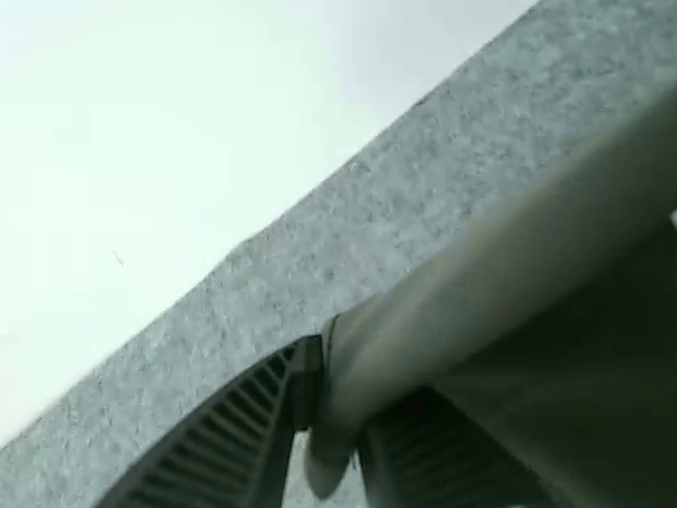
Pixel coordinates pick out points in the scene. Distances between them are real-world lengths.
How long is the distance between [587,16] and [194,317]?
0.851 feet

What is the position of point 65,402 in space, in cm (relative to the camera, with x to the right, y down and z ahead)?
(-17.7, 9.6, 39.0)

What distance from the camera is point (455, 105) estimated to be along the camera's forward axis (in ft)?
0.945

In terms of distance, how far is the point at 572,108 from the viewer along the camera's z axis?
0.252 meters

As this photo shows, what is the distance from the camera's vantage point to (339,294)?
29.3cm

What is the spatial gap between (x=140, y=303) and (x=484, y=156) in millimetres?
215

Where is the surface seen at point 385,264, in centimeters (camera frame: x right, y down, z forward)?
(2.3, 0.5, 28.3)

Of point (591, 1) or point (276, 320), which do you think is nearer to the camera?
point (591, 1)

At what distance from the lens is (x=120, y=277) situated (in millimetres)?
334

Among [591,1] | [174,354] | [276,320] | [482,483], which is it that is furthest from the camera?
[174,354]

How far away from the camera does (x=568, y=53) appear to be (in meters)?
0.262

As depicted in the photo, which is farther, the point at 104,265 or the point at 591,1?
the point at 104,265

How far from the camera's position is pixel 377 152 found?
12.10 inches

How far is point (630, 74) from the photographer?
0.794ft

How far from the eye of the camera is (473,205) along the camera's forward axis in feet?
0.870

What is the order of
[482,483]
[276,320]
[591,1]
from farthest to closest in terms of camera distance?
1. [276,320]
2. [591,1]
3. [482,483]

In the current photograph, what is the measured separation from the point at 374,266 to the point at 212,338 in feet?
0.359

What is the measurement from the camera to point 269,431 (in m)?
0.102

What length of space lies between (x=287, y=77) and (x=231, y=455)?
20.0 centimetres

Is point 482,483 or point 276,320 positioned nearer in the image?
point 482,483

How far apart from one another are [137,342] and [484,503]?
12.64 inches

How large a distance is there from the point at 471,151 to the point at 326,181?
83 millimetres

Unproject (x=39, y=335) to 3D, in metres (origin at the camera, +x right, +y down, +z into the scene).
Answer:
(-0.174, 0.048, 0.350)
